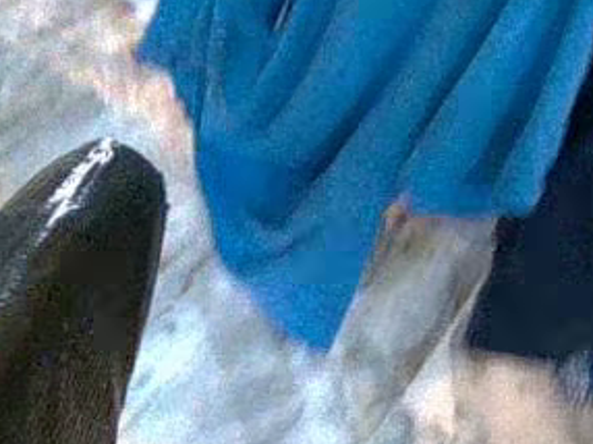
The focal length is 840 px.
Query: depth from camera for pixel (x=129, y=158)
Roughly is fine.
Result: 10 centimeters.
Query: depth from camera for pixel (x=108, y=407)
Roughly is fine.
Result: 9 centimeters.
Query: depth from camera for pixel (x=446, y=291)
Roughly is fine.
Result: 101 centimeters.
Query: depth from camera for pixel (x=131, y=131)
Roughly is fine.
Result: 108 centimeters.
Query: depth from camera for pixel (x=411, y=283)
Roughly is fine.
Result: 101 centimeters.
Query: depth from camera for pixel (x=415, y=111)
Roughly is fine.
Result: 44 centimeters.
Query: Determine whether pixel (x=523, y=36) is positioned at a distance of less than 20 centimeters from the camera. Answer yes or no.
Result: No.
